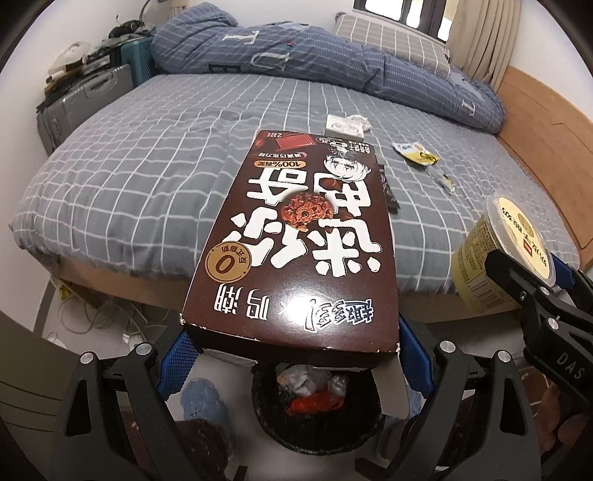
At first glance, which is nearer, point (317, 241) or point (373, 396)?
point (317, 241)

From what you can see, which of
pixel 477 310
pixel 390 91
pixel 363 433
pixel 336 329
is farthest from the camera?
pixel 390 91

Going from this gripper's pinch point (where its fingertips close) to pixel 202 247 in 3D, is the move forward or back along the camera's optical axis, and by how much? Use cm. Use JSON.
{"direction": "forward", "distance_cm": 11.7}

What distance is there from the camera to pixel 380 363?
0.083 m

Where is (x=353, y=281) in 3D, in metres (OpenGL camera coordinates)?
(0.025, -0.016, -0.094)

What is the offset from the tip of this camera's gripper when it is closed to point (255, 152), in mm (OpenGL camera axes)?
(-26, 96, -12)

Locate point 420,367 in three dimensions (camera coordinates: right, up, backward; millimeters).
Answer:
(46, -45, -65)

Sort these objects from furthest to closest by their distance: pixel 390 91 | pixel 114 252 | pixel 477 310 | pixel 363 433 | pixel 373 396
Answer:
pixel 390 91 > pixel 373 396 > pixel 363 433 > pixel 114 252 > pixel 477 310

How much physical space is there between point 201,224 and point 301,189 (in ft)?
0.548

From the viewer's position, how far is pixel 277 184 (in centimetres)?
12.4

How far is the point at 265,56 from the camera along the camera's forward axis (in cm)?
68.3

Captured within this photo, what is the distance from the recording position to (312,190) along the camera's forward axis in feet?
0.404

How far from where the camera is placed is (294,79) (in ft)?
2.482

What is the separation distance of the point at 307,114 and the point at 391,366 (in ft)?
1.760

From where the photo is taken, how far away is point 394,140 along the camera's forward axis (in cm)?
46.2

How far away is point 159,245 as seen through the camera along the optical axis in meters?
0.243

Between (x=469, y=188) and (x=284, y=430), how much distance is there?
2.159ft

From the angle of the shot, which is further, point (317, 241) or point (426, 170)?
point (426, 170)

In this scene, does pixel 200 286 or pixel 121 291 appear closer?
pixel 200 286

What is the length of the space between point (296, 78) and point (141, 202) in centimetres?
83.0

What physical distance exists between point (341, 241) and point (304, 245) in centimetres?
1.8

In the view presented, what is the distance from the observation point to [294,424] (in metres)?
0.396

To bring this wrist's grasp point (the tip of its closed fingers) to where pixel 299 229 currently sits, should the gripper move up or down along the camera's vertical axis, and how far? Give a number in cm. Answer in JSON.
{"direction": "up", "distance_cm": 4.1}

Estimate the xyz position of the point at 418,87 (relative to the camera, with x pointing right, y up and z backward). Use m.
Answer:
(0.534, 0.672, -0.701)

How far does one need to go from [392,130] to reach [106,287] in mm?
807

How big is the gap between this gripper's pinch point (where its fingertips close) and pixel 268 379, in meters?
0.377

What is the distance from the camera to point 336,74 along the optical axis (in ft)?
2.351
